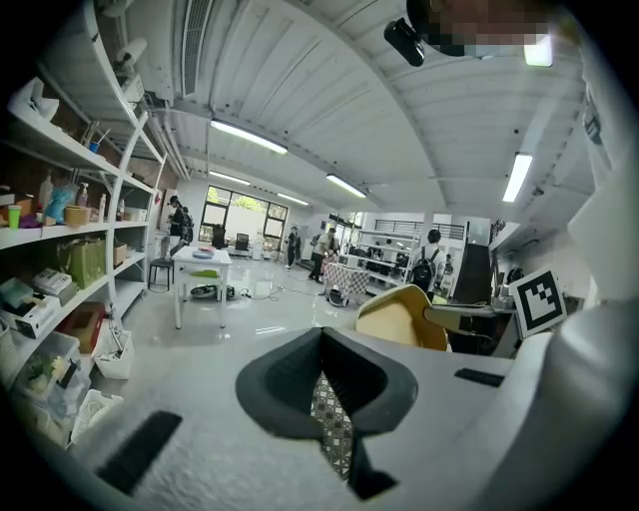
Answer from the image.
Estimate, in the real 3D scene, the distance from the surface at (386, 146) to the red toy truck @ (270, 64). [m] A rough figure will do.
I'd need a view that shows the red toy truck, and this one doesn't.

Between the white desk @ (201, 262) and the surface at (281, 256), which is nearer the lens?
the white desk @ (201, 262)

